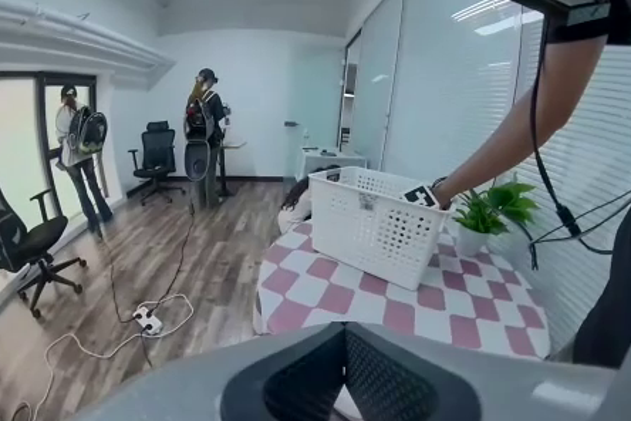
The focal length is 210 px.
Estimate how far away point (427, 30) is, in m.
1.053
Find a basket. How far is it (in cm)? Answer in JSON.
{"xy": [371, 231], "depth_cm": 48.8}
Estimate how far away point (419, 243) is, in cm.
43.6
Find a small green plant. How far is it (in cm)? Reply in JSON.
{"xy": [482, 215], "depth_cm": 63.0}
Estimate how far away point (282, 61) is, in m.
2.943
